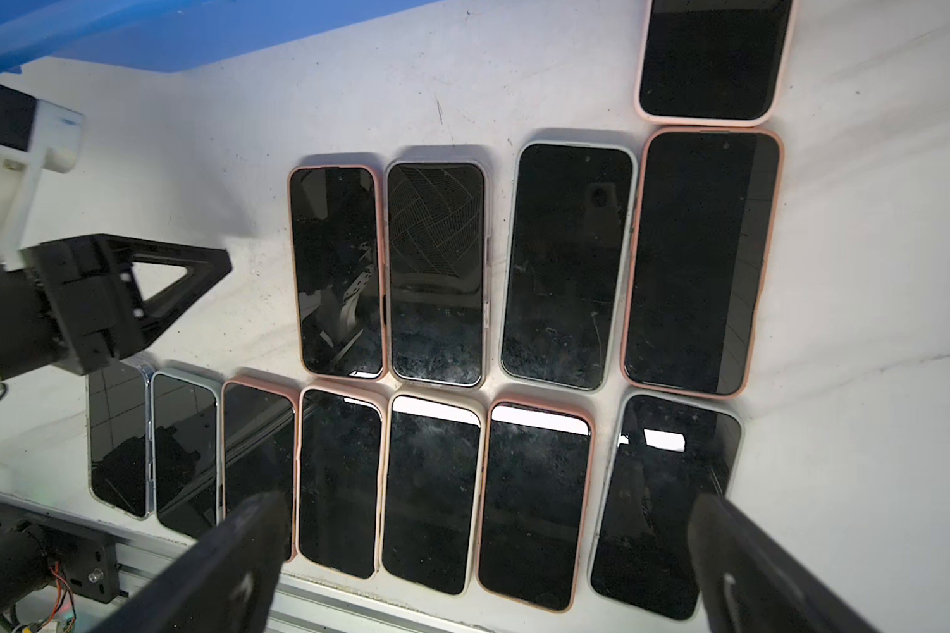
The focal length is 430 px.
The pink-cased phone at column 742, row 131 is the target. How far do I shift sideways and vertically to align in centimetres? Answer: right by 13.9, then up by 5.1
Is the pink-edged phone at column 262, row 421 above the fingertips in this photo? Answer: Yes.
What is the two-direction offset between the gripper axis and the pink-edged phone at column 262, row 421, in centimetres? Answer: left by 18.9, then down by 16.5
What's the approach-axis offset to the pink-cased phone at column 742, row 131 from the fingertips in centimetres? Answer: 18.5
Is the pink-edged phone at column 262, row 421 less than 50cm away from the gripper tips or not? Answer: Yes.
